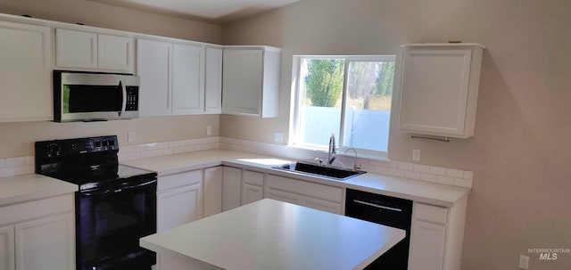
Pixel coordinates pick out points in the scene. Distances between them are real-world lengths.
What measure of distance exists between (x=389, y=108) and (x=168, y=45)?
212 cm

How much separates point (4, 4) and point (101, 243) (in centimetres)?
187

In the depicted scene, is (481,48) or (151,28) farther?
(151,28)

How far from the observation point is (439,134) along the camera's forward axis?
3.38 m

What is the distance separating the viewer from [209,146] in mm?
5004

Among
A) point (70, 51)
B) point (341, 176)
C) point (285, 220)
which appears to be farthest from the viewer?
point (341, 176)

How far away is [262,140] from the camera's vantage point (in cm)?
481

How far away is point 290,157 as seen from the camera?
15.0 feet

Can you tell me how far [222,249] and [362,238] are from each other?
0.72m

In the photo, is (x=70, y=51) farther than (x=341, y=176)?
No

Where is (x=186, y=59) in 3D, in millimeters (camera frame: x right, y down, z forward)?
(-956, -735, 4191)

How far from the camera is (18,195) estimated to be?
2.74m

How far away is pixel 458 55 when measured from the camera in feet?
10.7

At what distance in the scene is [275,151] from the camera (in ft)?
15.4

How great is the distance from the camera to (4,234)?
106 inches

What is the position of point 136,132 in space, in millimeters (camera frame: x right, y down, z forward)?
(-1442, -26, 4172)

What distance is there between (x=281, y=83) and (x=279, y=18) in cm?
68

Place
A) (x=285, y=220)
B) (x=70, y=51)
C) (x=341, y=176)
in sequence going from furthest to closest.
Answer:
(x=341, y=176), (x=70, y=51), (x=285, y=220)

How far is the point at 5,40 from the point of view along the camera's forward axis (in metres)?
2.86

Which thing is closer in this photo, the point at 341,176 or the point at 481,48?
the point at 481,48

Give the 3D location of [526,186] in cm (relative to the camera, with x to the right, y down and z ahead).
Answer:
(187, 40, 335)

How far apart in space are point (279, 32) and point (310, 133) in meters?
1.12

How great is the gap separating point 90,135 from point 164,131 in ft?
2.71
